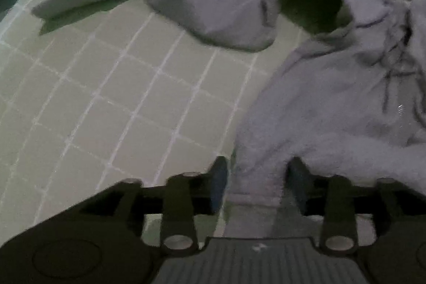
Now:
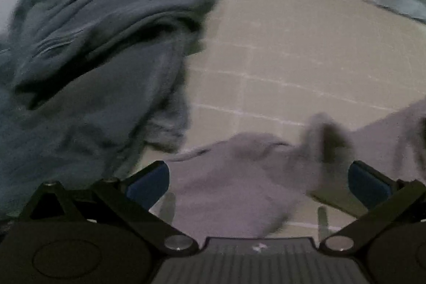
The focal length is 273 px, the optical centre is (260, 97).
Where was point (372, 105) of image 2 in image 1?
out of view
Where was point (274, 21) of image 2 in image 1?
out of view
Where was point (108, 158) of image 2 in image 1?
out of view
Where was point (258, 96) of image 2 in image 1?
out of view
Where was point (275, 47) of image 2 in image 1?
out of view
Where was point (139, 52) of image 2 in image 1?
out of view
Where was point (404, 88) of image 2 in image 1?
out of view
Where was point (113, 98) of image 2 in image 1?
out of view
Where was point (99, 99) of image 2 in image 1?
out of view
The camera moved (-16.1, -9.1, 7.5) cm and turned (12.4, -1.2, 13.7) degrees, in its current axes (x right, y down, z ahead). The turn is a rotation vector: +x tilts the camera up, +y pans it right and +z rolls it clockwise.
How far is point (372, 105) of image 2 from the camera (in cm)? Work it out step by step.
In image 1: out of view, so can't triangulate
Estimated depth: about 27.8 cm
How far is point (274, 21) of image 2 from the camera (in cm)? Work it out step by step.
In image 1: out of view, so can't triangulate
Estimated depth: about 34.3 cm
